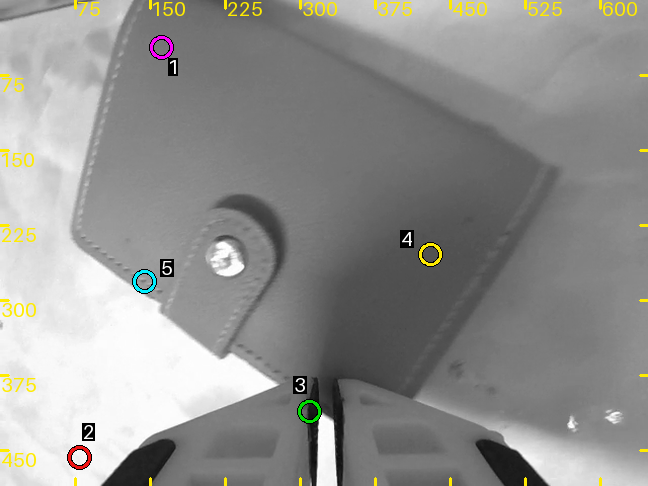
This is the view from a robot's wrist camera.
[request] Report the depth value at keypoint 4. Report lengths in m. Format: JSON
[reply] {"value_m": 0.079}
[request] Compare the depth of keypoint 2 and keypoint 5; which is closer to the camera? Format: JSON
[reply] {"value": "keypoint 5"}
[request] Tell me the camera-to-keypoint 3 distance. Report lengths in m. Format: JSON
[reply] {"value_m": 0.081}
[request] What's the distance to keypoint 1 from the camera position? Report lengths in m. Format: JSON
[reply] {"value_m": 0.093}
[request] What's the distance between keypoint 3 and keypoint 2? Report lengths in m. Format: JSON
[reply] {"value_m": 0.131}
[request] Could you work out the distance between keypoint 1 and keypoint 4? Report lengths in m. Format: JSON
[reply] {"value_m": 0.078}
